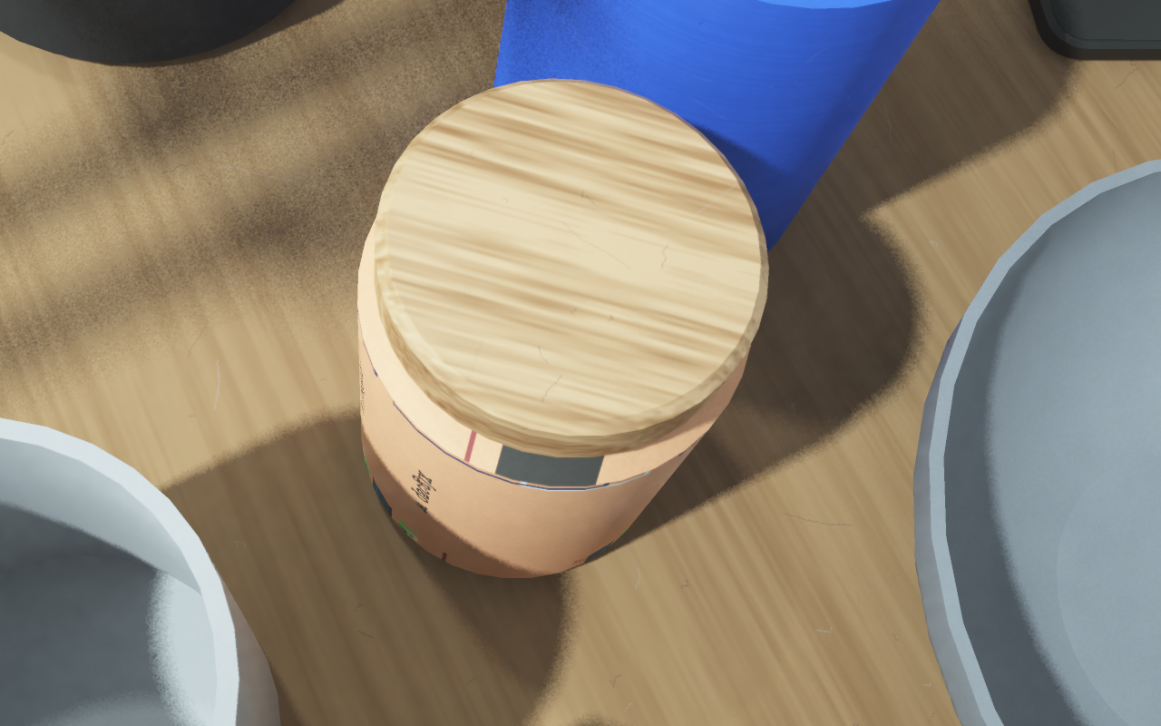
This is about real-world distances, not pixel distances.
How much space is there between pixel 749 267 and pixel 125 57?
0.601 feet

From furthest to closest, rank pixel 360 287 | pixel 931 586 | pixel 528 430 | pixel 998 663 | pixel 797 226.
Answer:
pixel 797 226 > pixel 998 663 > pixel 931 586 > pixel 360 287 > pixel 528 430

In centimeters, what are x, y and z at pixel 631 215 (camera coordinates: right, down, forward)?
(0.8, -2.4, 19.1)

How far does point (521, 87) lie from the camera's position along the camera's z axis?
197mm

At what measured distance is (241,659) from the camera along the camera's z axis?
177 millimetres

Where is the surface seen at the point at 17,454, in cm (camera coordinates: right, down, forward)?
(-8.7, 1.4, 18.3)

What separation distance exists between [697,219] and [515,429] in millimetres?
46

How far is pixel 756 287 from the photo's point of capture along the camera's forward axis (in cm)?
19.0

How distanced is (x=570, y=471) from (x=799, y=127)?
0.088 metres

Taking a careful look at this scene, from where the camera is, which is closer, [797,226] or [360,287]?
[360,287]

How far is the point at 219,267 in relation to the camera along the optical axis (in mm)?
283

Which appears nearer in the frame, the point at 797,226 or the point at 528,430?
the point at 528,430

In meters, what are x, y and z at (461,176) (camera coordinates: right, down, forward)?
(-0.019, -0.030, 0.188)

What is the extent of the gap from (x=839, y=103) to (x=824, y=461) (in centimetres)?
9.6

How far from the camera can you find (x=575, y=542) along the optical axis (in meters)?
0.234

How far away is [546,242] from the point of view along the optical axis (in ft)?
0.612

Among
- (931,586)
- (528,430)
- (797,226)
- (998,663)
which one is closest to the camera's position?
(528,430)

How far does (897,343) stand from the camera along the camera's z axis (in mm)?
305

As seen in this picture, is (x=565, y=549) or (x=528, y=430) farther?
(x=565, y=549)

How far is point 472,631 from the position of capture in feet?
0.854

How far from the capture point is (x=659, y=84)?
22.1cm

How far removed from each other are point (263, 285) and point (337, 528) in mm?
62

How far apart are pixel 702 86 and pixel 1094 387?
0.478 ft
